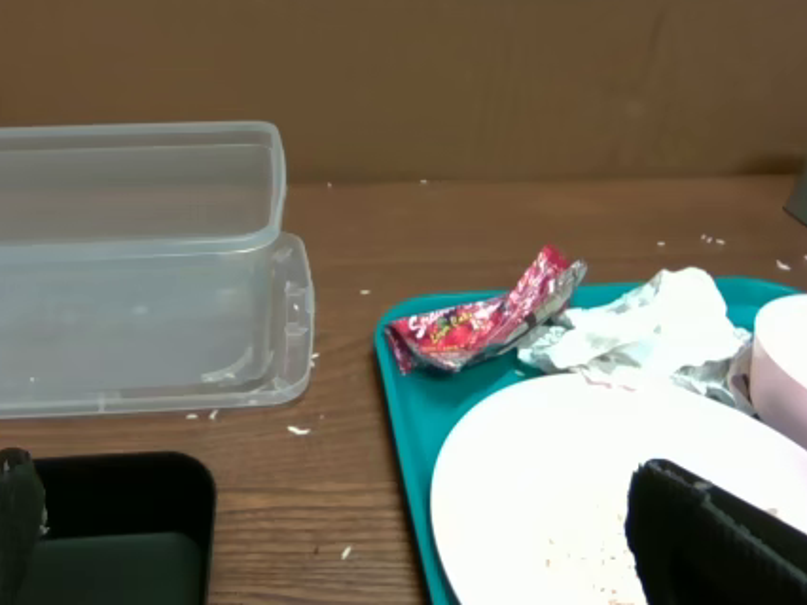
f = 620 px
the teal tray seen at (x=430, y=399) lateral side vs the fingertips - right
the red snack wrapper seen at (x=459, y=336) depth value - 36 cm
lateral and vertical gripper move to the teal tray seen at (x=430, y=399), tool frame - right: 5 cm, down: 15 cm
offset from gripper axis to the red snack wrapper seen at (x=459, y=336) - right: 7 cm, down: 13 cm
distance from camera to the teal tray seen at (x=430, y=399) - 35 cm
